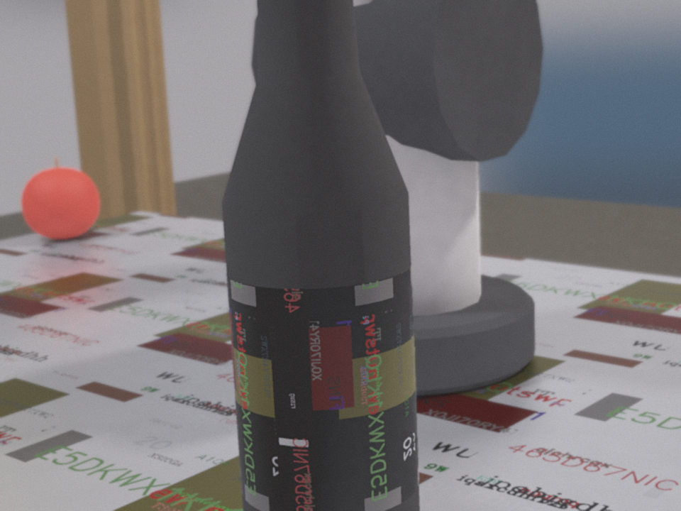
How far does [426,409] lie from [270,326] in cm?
23.7

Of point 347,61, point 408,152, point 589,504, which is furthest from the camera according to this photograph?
point 408,152

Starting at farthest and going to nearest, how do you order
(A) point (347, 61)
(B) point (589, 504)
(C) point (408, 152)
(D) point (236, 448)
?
(C) point (408, 152), (D) point (236, 448), (B) point (589, 504), (A) point (347, 61)

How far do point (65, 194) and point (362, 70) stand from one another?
520 millimetres

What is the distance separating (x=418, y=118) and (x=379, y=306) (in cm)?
23.3

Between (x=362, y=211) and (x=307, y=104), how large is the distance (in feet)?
0.118

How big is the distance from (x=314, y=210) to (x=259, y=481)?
9.2cm

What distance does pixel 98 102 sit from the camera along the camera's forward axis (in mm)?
4171

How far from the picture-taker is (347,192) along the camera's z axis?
0.352 m

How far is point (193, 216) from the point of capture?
572.8 cm

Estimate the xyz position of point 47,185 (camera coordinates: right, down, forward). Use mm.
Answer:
(-257, -61, 1037)

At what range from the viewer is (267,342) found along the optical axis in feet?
1.190

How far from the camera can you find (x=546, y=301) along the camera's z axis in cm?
77.4

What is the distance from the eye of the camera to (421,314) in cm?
62.1

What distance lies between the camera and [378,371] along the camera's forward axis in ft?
1.199

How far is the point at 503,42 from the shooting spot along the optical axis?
605 millimetres

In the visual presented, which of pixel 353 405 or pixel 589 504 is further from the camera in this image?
pixel 589 504

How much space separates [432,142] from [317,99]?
24.0 cm

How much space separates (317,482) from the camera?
14.47 inches

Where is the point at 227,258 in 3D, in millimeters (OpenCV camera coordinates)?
(-36, 1, 374)

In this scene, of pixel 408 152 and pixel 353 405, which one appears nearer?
pixel 353 405

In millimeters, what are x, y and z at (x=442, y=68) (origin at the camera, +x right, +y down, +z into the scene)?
(49, -89, 563)

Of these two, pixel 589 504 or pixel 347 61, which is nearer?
pixel 347 61
